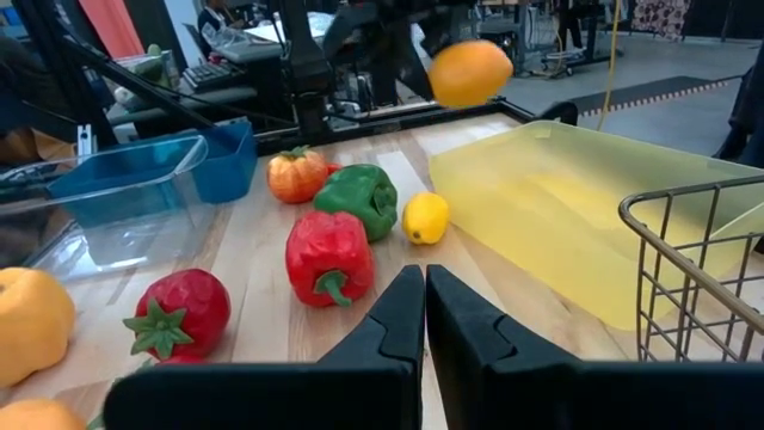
Operator: Reading across the image the way English is read, which one comes later, the red tomato at (179, 323) or the red pepper at (330, 258)?
Robot: the red pepper
Operator: Suppose the green pepper at (359, 192) and the red tomato at (179, 323) swapped spots. In the image, which side of the red tomato at (179, 323) would the green pepper at (359, 192) then be on: right or left?
Robot: left
